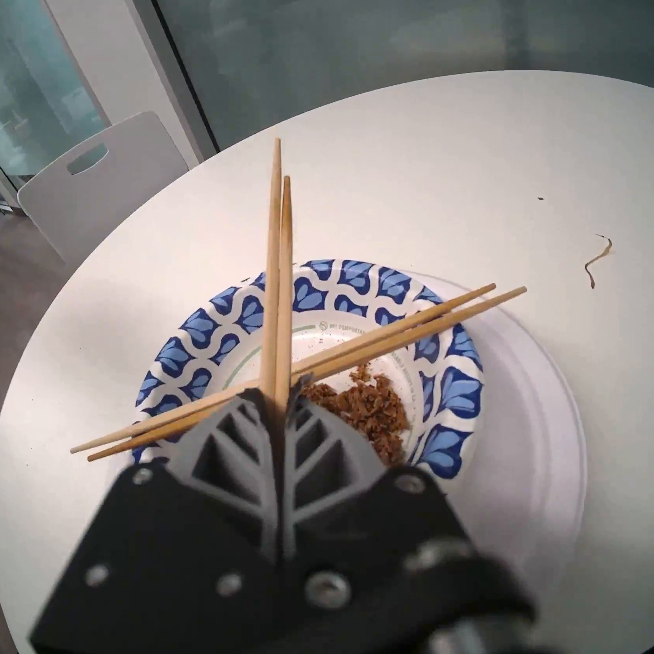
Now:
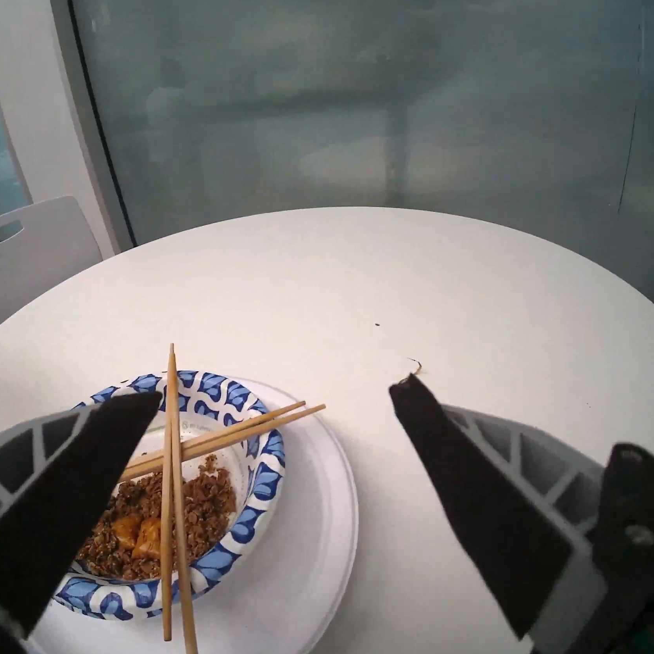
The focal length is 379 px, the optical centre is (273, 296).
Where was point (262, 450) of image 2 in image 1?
[447, 351]
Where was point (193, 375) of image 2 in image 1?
[330, 264]
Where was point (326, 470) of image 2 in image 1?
[528, 374]
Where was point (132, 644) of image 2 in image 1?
hidden
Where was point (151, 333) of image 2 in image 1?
[260, 235]
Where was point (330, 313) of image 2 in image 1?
[476, 190]
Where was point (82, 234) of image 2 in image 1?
[165, 147]
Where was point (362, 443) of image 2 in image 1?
[554, 340]
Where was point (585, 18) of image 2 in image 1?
out of view
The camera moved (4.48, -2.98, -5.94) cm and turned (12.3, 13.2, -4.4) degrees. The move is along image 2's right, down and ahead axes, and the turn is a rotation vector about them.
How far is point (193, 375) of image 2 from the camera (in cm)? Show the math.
Same point in image 1: (330, 264)
Lens distortion: small
Corrected for the turn = (330, 264) rotated by (-12.3, -13.2, 4.4) degrees = (241, 347)
Shift in x = 241 - 193 = 48 px
Pixels from centre = 241 - 273 = -32 px
Depth = (focal length · move right - pixels from centre · move ahead) / shift = (379 · 4.48 - (-32) · (-5.94)) / 48 = (1697.92 - 190.08) / 48 = 1507.84 / 48 = 31.4 cm
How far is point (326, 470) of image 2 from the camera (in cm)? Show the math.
Same point in image 1: (528, 374)
Lens distortion: too large to triangulate
Estimated depth ≈ 24.7 cm
